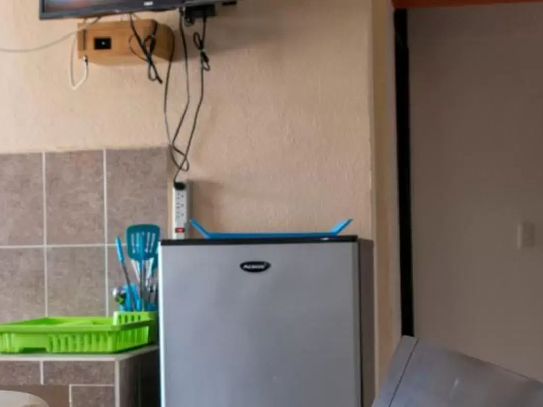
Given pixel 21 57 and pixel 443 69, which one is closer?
pixel 21 57

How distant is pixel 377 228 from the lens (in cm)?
352

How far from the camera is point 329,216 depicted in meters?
2.88

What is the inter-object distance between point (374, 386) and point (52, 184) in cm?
108

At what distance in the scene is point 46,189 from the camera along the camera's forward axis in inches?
119

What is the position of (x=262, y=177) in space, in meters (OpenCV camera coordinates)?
(-0.03, -0.07, 2.92)

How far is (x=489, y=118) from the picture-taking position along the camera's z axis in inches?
195

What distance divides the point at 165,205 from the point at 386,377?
7.36 ft

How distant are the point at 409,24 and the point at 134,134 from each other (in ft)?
7.71

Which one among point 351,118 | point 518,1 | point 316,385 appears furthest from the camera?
point 518,1

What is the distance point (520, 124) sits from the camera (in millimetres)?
4943

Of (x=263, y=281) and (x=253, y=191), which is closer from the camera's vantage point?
(x=263, y=281)

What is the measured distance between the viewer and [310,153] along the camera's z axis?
2.90 meters

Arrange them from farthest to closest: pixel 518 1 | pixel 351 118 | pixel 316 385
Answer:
pixel 518 1, pixel 351 118, pixel 316 385

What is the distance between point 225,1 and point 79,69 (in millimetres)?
485

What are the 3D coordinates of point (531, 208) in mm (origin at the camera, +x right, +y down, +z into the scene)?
(1198, 27, 4931)

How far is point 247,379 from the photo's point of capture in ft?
8.06

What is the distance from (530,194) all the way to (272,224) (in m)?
2.35

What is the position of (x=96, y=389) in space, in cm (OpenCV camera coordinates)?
(-42, 45, 250)

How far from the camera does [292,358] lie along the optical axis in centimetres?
244

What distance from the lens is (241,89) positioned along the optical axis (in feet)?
9.68

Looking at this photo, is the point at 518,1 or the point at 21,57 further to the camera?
the point at 518,1

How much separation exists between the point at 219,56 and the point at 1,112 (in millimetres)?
680
